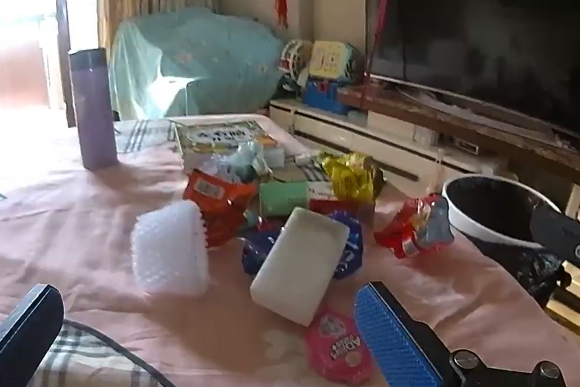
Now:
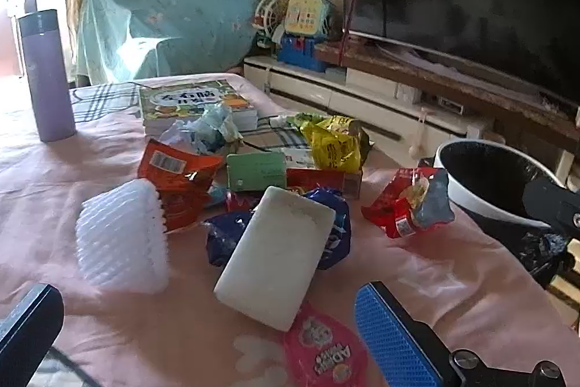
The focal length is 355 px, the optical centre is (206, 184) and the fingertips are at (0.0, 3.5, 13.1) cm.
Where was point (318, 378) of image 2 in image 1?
[333, 363]
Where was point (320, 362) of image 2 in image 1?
[335, 349]
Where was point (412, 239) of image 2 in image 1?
[417, 258]
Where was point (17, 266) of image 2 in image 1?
[70, 272]
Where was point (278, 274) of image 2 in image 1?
[301, 277]
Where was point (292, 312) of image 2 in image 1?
[312, 309]
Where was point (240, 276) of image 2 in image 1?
[271, 279]
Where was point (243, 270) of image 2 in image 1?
[273, 274]
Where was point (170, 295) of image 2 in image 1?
[209, 298]
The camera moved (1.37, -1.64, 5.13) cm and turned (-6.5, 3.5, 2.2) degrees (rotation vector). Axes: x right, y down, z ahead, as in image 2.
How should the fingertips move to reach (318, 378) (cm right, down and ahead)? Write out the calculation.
Same point in image 1: (333, 363)
Lens distortion: large, but it mostly cancels out here
Without the rotation = (333, 363) rotated by (6.5, -3.5, -2.2) degrees = (309, 308)
Shift in y = 308 - 378 = -70 px
Pixels from centre = 308 - 184 = 124 px
Depth = (focal length × move down - pixels from centre × move ahead) / shift = (355 × (-1.64) - 124 × 5.13) / (-70) = (-582.2 - 636.12) / (-70) = -1218.32 / (-70) = 17.4 cm
Right of the camera ≈ 6.4 cm
Down from the camera ≈ 11.2 cm
From the fingertips = (right, down, depth) - fingertips = (6.4, 11.2, 17.4) - (0.0, 3.5, 13.1) = (6.4, 7.7, 4.3) cm
Between the fingers? no
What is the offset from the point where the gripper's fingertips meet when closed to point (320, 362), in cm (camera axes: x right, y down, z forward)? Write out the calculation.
Same point in image 1: (335, 349)
Lens distortion: large, but it mostly cancels out here
Without the rotation = (335, 349) rotated by (6.5, -3.5, -2.2) degrees = (311, 295)
Shift in y = 295 - 362 = -67 px
Pixels from centre = 295 - 184 = 111 px
Depth = (focal length × move down - pixels from centre × move ahead) / shift = (355 × (-1.64) - 111 × 5.13) / (-67) = (-582.2 - 569.43) / (-67) = -1151.63 / (-67) = 17.2 cm
Right of the camera ≈ 6.3 cm
Down from the camera ≈ 9.9 cm
From the fingertips = (right, down, depth) - fingertips = (6.3, 9.9, 17.2) - (0.0, 3.5, 13.1) = (6.3, 6.4, 4.1) cm
Between the fingers? no
